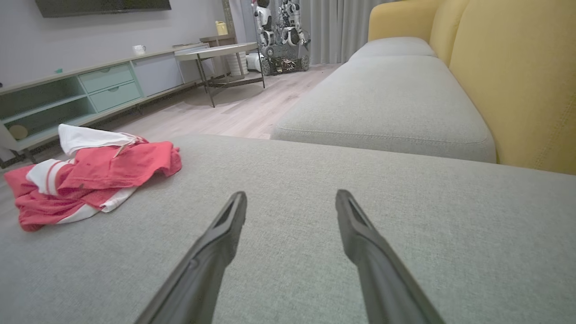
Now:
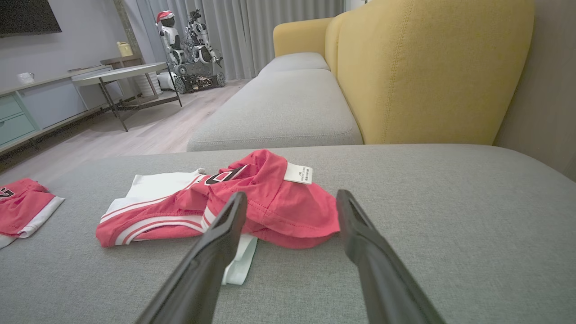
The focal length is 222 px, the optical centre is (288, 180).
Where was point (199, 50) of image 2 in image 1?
[288, 32]
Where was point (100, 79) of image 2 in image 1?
[197, 55]
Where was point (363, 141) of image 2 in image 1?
[498, 158]
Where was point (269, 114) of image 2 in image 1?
[371, 105]
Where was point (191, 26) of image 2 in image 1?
[285, 6]
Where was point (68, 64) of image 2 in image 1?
[173, 39]
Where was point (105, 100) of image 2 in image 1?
[199, 76]
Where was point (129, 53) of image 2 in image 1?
[225, 32]
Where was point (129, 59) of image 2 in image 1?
[224, 38]
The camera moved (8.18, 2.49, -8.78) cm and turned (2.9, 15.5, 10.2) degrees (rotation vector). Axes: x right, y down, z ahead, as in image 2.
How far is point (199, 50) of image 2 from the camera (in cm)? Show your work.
In image 1: (288, 32)
Lens distortion: small
With the camera's turn undone = (288, 32) rotated by (-2.9, -15.5, -10.2) degrees = (201, 48)
Disparity in x = 201 - 199 = 2 px, too small to triangulate
Estimated depth ≈ 306.0 cm
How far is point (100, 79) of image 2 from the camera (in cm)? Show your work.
In image 1: (197, 55)
Lens distortion: too large to triangulate
Estimated depth ≈ 169.5 cm
